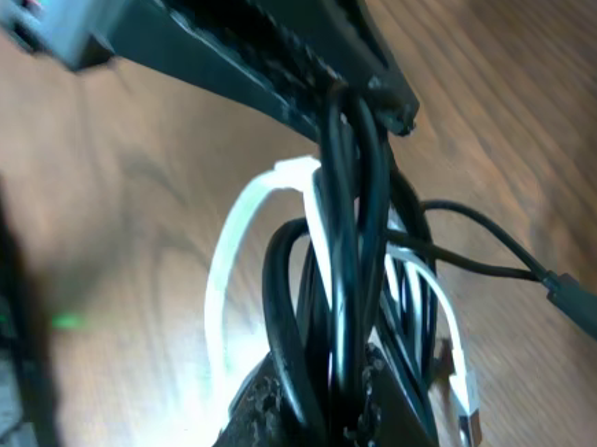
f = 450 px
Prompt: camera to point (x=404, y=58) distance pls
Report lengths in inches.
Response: approximately 12.6 inches

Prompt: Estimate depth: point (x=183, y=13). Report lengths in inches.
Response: approximately 4.3 inches

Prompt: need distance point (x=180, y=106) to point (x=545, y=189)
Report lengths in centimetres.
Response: approximately 31.0 centimetres

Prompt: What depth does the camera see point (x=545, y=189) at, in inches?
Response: approximately 10.1 inches

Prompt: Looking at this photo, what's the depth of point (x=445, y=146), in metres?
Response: approximately 0.289 metres

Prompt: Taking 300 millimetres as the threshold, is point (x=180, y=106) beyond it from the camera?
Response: yes

